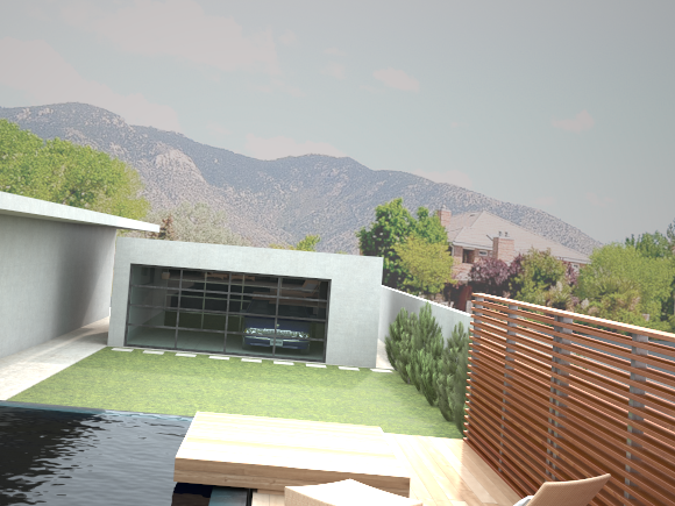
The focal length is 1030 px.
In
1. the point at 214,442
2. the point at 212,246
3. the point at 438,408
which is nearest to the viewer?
the point at 214,442

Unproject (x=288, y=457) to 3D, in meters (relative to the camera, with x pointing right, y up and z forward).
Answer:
(-0.45, -1.81, 9.30)

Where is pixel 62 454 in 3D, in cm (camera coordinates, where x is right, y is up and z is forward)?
(-260, -190, 969)

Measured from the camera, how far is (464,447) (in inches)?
477

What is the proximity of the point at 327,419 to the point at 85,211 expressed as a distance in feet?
24.6

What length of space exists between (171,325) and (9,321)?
528 centimetres

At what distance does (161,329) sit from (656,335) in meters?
20.6

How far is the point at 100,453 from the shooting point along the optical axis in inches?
390

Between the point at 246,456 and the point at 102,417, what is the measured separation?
3296 mm

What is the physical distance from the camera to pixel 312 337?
26374 millimetres

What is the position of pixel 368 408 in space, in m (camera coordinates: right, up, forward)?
(0.53, -2.78, 18.87)

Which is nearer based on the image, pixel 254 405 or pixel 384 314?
pixel 254 405

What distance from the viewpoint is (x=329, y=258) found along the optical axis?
26.2 metres

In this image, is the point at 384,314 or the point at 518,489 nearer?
the point at 518,489

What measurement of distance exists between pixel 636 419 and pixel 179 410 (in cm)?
1067

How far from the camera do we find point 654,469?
268 inches

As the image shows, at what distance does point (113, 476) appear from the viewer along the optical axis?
9.00m

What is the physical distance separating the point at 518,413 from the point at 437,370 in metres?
9.96

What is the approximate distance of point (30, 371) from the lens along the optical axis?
19566 millimetres

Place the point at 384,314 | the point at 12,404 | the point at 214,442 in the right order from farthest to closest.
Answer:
the point at 384,314
the point at 12,404
the point at 214,442

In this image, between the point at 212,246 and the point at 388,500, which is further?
the point at 212,246

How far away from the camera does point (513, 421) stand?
33.4ft

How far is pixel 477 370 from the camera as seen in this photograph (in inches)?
475
